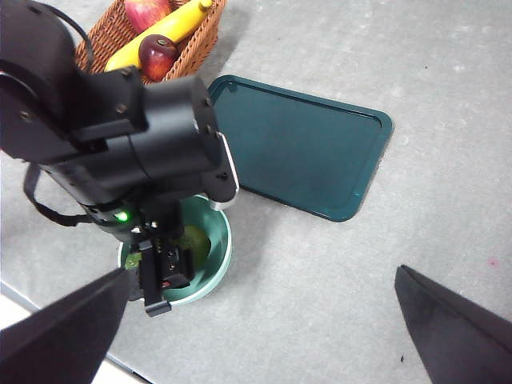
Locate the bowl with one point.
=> (220, 256)
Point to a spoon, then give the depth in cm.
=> I can't tell, because I don't see any spoon.
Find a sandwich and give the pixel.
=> No sandwich in view, so I can't say.
